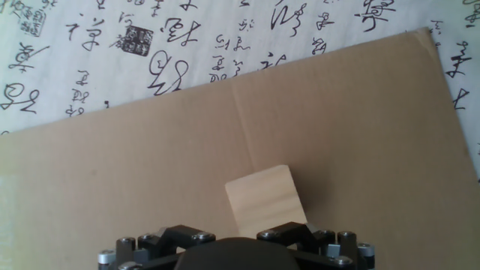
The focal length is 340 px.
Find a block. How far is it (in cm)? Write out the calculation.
Location: (266, 199)
Opposite edges: (232, 211), (297, 192)
Apparent size = sqrt((297 - 232)^2 + (211 - 192)^2) = 68 px
Physical size ≈ 6.4 cm
Distance from the camera = focal length * physical size / apparent size = 340 * 6.4 / 68 = 32.0 cm
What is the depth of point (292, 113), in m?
0.370
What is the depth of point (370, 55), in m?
0.376
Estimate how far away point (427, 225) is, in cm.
36.0
